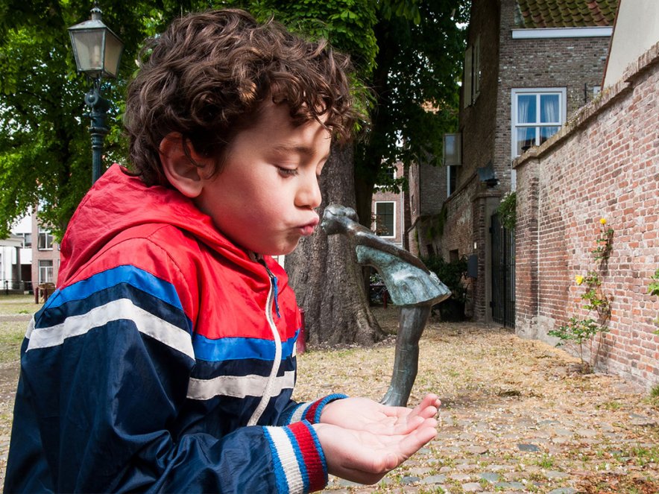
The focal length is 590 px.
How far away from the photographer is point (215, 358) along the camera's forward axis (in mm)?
1112

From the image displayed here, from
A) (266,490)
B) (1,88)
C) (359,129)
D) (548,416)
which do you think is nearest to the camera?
(266,490)

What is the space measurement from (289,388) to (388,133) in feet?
50.9

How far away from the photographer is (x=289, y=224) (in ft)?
4.17

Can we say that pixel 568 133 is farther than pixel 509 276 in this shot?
No

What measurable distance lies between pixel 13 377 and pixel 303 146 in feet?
30.1

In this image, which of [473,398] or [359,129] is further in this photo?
[473,398]

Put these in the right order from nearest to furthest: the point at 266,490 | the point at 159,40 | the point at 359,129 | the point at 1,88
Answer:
the point at 266,490 < the point at 159,40 < the point at 359,129 < the point at 1,88

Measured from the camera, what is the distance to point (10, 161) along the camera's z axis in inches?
762

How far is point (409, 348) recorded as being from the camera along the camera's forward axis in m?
1.92

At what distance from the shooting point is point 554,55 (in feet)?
49.9

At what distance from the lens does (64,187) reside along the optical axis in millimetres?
20387

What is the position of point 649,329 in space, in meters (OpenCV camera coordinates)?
(3.45, 0.89, 6.17)

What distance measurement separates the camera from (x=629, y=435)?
4.67 m

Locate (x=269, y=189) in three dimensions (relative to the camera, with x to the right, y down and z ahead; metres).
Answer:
(-0.12, -0.12, 1.23)

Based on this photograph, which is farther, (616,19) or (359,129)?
(616,19)

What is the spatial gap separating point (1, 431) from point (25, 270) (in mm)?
55997

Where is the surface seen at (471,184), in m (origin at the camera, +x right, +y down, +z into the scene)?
(3.95, -1.74, 16.14)

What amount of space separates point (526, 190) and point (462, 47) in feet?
23.8

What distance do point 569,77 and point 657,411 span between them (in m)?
11.9

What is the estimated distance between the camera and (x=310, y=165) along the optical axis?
1.29 m

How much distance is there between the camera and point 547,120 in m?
15.4

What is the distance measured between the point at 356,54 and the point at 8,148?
16.3m
